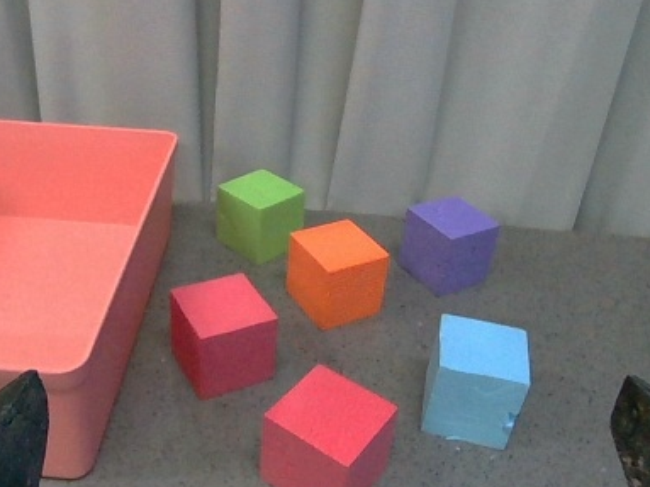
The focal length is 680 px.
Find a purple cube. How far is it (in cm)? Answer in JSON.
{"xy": [450, 240], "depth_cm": 58.1}
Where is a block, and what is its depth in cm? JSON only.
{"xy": [328, 433], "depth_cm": 39.3}
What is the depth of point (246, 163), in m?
0.702
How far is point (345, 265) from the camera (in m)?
0.536
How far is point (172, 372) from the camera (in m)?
0.510
